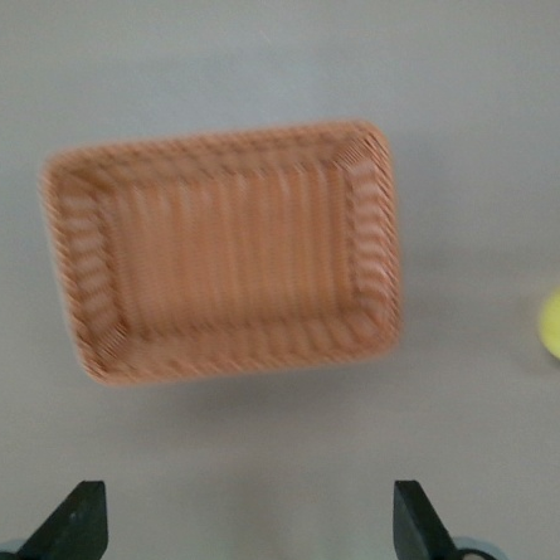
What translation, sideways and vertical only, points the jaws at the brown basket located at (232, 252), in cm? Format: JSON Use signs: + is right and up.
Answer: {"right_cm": -4.6, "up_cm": 9.0}
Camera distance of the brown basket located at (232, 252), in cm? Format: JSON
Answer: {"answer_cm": 54.9}
